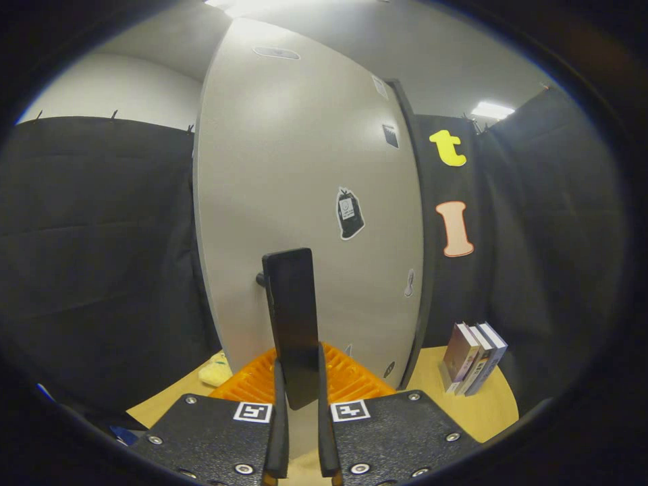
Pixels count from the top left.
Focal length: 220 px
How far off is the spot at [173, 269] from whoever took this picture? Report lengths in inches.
About 37.3 inches.

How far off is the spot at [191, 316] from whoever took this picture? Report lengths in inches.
About 38.4 inches.

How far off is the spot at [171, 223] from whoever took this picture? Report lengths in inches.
About 38.4 inches.

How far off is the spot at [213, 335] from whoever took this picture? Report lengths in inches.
About 41.4 inches.

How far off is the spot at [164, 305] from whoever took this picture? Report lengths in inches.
About 33.8 inches.

